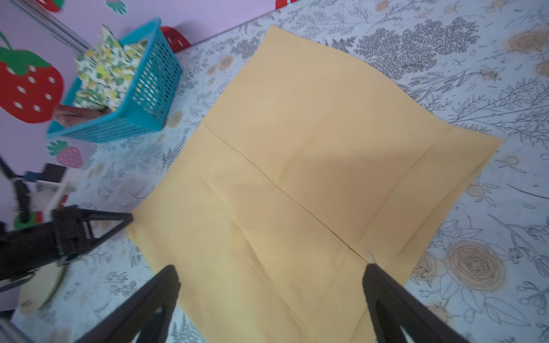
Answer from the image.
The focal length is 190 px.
From this vantage point, how far off is the surface at (x=443, y=304)?
roughly 17.3 cm

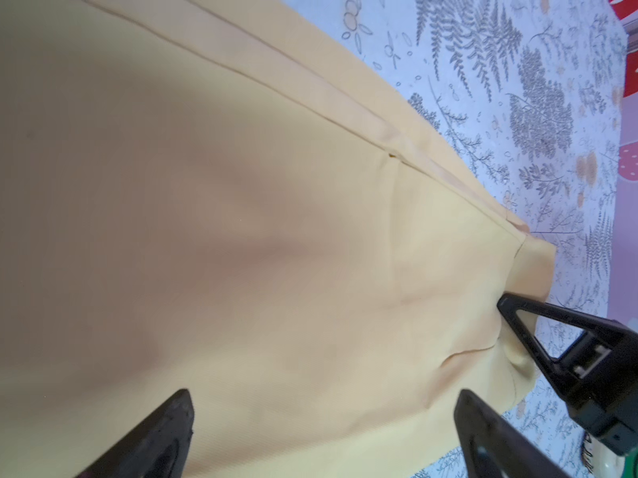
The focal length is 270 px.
From this vantage point, how far off is the surface at (x=198, y=86)?
roughly 12.3 cm

